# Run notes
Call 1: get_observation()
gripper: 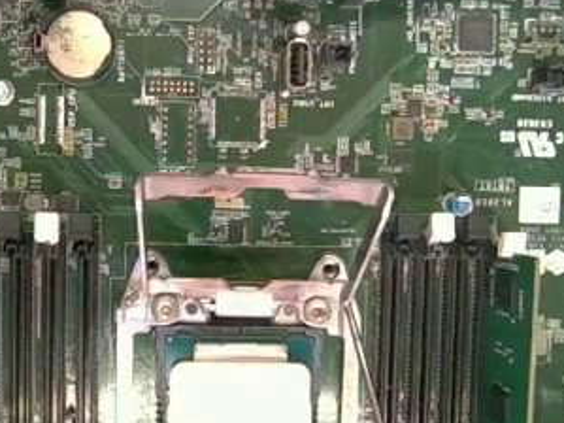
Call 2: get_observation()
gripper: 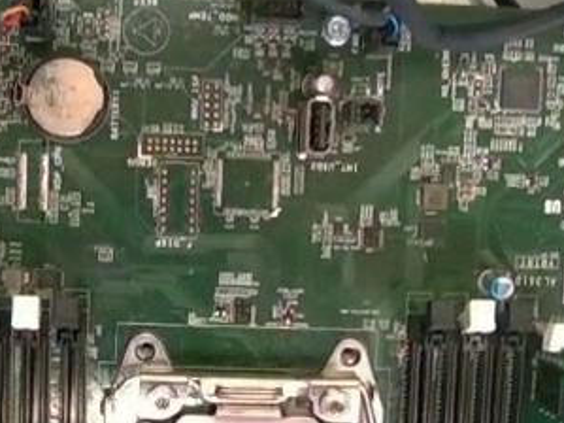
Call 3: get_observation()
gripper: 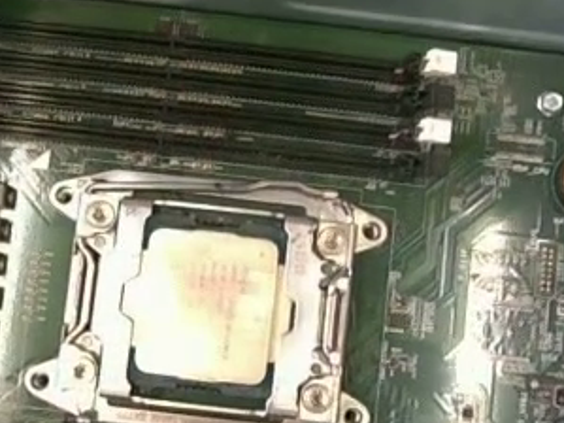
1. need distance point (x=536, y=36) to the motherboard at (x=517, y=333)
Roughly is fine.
9 cm.
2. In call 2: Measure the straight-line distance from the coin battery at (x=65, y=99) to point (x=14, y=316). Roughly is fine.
6 cm.
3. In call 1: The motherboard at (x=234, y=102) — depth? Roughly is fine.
23 cm.
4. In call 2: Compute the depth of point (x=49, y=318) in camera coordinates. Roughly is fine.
19 cm.
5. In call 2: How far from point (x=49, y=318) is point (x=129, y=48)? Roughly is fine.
7 cm.
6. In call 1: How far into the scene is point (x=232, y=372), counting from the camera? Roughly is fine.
23 cm.
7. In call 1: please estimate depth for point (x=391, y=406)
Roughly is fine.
24 cm.
